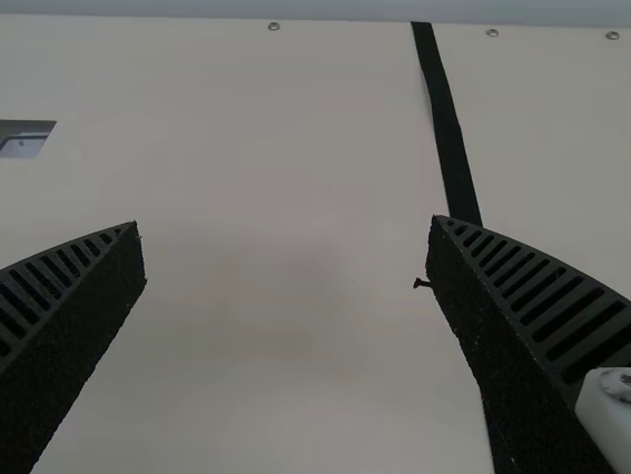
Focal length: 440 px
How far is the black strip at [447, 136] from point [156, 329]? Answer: 29.7 centimetres
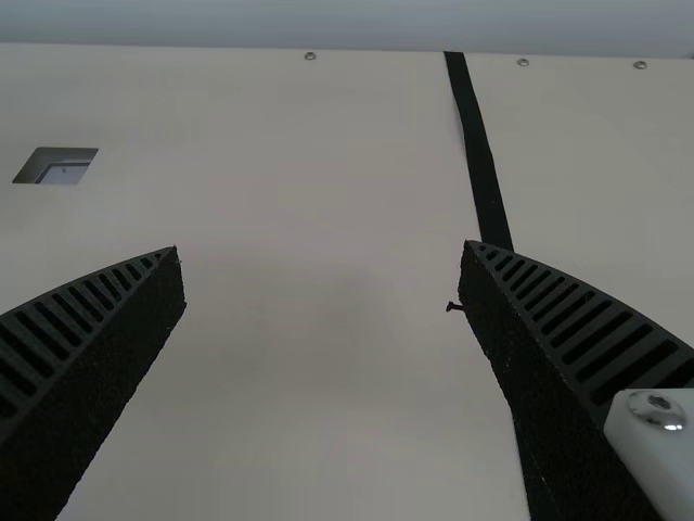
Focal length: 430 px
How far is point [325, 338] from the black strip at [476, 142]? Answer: 25.3 centimetres
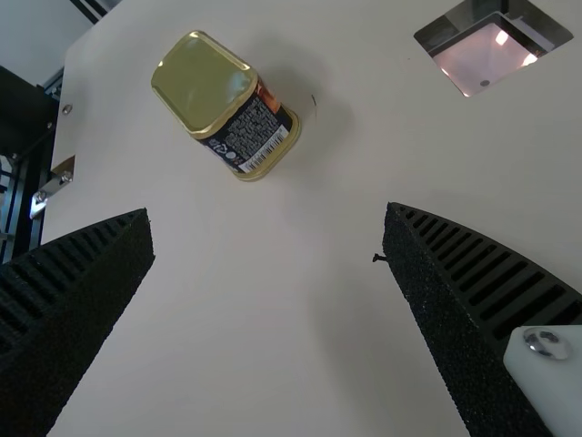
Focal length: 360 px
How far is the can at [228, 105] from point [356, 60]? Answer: 9.2 centimetres
